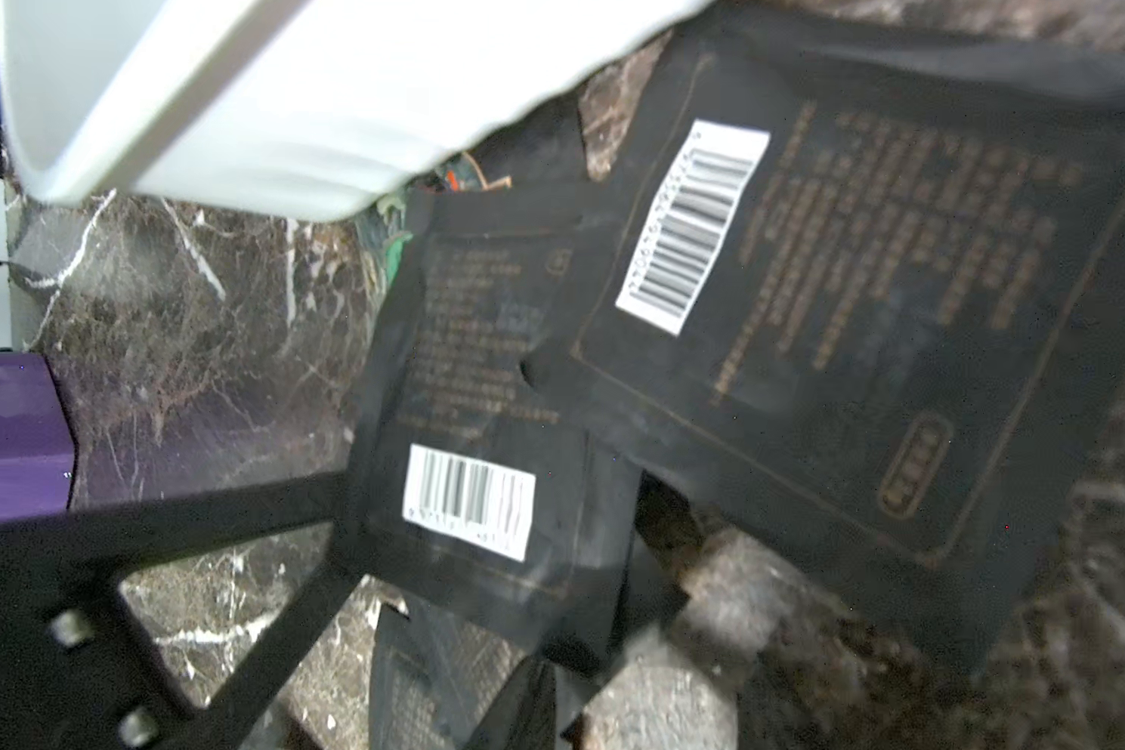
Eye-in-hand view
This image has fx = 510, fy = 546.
<question>Tell me the width of the black bag at (922, 214) in the real world.</question>
<answer>9 centimeters.</answer>
